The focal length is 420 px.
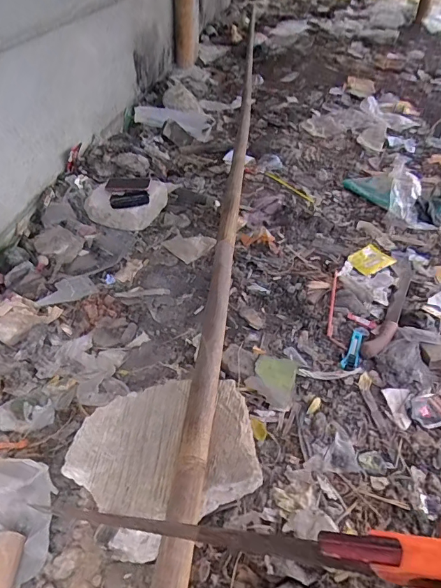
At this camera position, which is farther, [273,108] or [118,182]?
[273,108]

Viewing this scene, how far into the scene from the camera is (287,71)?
2.221 m

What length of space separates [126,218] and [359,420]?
31.33 inches

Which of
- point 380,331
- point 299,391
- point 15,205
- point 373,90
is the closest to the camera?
point 299,391

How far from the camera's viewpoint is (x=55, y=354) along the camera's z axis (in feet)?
2.903

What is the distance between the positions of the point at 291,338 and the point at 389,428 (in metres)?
0.272

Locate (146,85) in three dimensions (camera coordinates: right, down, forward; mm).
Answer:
(-318, -895, 1819)

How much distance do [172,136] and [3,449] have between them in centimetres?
125.2

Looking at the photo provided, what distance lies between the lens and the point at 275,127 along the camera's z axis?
1784 mm

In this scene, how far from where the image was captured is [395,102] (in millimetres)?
1971

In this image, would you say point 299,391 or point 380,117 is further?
point 380,117

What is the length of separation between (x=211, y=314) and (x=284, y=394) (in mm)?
213

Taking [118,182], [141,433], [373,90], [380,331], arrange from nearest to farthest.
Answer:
[141,433] → [380,331] → [118,182] → [373,90]

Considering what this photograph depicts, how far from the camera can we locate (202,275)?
1100 millimetres

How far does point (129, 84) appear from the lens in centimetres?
169.5

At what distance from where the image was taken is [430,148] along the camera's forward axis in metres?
1.743

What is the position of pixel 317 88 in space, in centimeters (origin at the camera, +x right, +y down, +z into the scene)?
(46.6, -98.5, 203.3)

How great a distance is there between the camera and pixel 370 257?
1213mm

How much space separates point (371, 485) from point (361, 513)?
5.6 centimetres

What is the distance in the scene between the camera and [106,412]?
2.397 ft

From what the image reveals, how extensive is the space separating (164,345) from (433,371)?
59.1 centimetres

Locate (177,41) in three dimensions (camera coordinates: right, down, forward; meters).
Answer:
(-0.211, -1.234, 2.078)

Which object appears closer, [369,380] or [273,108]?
[369,380]
